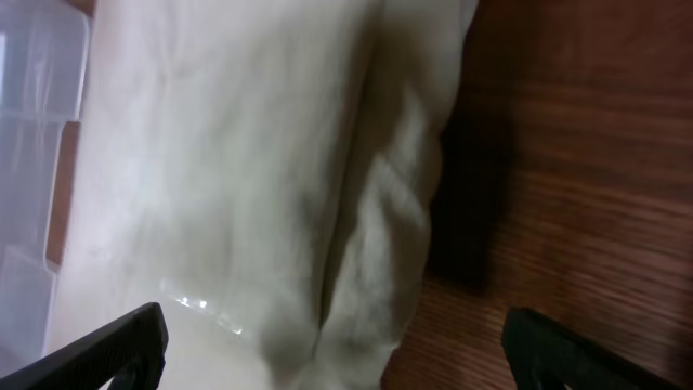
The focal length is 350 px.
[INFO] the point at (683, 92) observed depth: 9.8 centimetres
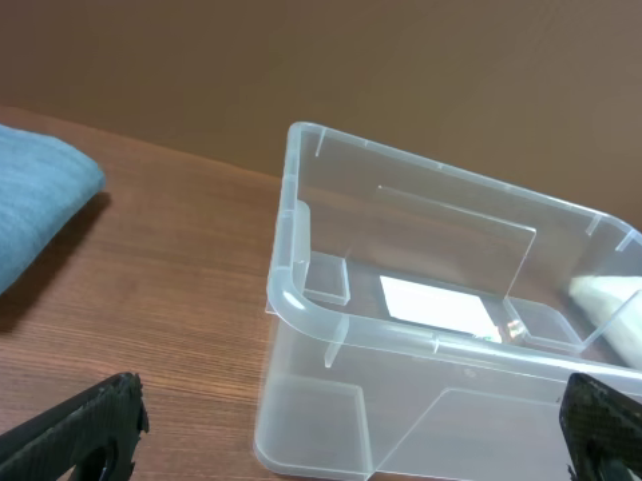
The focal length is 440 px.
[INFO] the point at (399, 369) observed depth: 20.0 centimetres
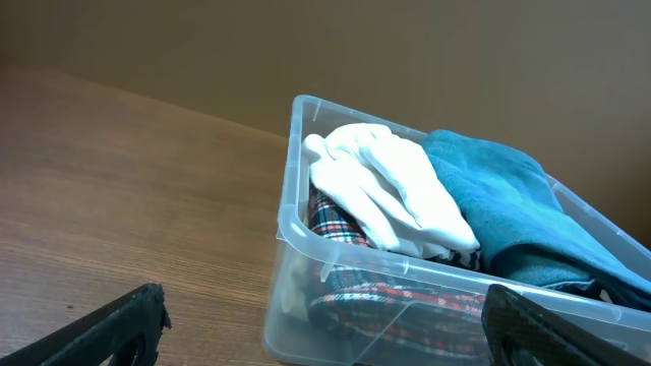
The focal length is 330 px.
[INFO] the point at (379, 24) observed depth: 52.2 centimetres
